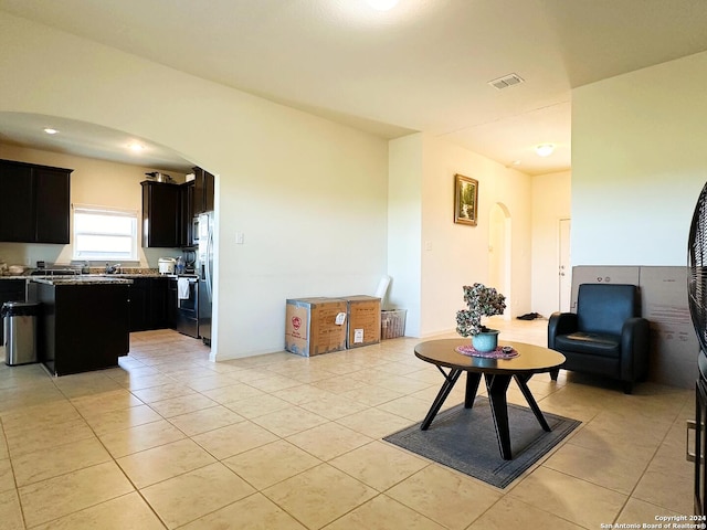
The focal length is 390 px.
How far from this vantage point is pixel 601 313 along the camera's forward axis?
3727 millimetres

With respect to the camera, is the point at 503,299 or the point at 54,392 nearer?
the point at 503,299

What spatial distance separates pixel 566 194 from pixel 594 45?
4.83m

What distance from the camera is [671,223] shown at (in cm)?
358

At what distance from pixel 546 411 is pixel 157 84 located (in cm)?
428

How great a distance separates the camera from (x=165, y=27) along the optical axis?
3053mm

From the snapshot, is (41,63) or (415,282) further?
(415,282)

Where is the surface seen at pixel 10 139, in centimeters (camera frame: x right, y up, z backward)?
(-439, 160, -505)

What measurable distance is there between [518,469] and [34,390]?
3569 millimetres

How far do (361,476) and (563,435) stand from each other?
133cm

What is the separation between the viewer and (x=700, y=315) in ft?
4.67

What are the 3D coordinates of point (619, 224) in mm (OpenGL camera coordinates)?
(2611, 396, -3879)

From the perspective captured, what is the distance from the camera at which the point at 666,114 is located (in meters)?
3.59

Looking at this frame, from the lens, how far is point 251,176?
4.33m

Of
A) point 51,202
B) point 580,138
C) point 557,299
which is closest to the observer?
point 580,138

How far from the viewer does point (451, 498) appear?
1.75 meters

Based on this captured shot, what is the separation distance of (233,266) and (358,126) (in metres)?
2.56

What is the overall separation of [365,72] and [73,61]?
2450 mm

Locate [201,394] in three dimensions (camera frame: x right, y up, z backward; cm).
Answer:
(-119, -102, -309)

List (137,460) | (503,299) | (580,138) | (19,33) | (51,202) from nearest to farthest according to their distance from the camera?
(137,460), (503,299), (19,33), (580,138), (51,202)

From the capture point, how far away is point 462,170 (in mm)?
6223

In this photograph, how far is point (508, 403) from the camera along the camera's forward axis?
2975 mm

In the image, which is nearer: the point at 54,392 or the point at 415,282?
the point at 54,392
